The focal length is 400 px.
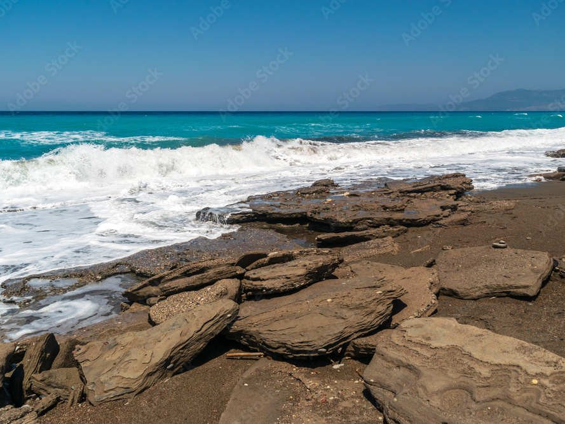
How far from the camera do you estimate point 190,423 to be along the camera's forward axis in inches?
111

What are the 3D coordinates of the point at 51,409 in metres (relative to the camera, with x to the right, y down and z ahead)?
(-1.80, 1.54, 3.13)

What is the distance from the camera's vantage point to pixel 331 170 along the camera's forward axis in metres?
16.9

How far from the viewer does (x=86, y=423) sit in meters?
2.92

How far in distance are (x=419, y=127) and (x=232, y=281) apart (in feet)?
147

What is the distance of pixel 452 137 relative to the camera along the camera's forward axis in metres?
31.4

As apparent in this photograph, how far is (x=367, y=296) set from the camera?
3550 millimetres

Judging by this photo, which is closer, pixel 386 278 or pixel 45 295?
pixel 386 278

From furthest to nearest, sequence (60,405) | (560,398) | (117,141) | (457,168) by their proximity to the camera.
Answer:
(117,141) → (457,168) → (60,405) → (560,398)

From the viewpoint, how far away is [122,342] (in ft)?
11.5

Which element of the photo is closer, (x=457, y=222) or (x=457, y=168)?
(x=457, y=222)

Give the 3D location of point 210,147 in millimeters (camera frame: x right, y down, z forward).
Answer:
(-3621, -3248, 20099)

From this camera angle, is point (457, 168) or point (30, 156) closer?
point (457, 168)

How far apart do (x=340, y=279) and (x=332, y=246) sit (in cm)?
250

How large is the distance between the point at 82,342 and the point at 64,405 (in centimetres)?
90

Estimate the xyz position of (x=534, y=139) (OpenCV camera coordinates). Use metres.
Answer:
(19.49, -5.61, 30.11)

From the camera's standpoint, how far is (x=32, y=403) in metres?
3.18

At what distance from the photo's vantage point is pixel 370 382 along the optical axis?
272 centimetres

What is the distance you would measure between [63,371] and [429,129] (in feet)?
134

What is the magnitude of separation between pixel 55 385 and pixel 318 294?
93.6 inches

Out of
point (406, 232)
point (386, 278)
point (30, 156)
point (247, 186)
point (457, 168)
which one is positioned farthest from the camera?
point (30, 156)

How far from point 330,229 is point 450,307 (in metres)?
3.83

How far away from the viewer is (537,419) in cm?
220
